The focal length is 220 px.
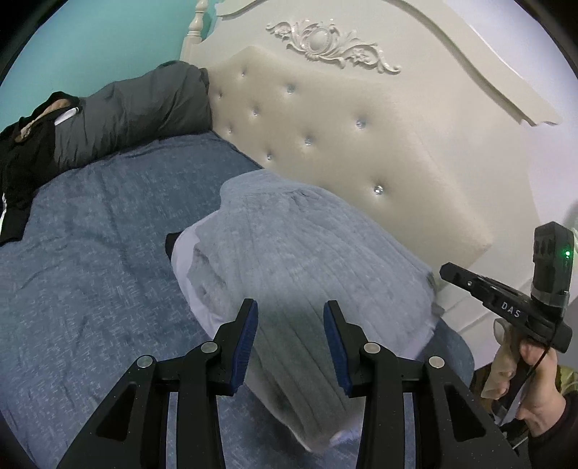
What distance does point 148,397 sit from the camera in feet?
0.150

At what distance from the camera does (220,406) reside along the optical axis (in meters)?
0.233

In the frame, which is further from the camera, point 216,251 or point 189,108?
point 189,108

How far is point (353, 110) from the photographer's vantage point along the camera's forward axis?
37.2 centimetres

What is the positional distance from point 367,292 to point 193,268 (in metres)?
0.211

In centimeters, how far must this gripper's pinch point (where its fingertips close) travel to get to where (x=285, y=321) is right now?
2.0

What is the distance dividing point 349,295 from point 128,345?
1.046 ft

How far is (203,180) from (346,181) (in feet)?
1.136

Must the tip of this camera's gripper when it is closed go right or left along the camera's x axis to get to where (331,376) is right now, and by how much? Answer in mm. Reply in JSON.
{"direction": "right", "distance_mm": 25}

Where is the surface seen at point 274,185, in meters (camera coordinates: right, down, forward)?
(-0.016, -0.067, 0.240)

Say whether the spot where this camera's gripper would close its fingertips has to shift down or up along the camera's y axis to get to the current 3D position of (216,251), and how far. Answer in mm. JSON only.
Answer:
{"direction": "up", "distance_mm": 29}

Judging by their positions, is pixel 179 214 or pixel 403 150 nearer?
pixel 403 150

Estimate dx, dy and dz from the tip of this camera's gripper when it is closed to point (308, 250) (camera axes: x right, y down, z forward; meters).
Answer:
(0.016, -0.031, 0.054)

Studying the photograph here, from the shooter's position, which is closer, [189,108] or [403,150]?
[403,150]

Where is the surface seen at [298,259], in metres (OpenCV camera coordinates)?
(0.007, 0.011, 0.175)

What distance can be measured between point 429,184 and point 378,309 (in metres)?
0.304

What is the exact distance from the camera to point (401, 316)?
0.545 feet

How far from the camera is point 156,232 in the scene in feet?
1.287

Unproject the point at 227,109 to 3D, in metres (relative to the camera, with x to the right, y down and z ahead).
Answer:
(-0.197, -0.434, 0.598)

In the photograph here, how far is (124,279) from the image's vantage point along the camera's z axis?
0.308 metres

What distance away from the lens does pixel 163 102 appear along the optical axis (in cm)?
48.1

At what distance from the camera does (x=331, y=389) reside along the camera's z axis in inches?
4.33

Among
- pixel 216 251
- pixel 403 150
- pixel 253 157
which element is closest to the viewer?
pixel 216 251

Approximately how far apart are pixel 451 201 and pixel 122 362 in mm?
601

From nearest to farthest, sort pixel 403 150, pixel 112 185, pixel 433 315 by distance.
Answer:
pixel 433 315, pixel 403 150, pixel 112 185

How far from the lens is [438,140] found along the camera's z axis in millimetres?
298

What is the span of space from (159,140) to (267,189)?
59.8cm
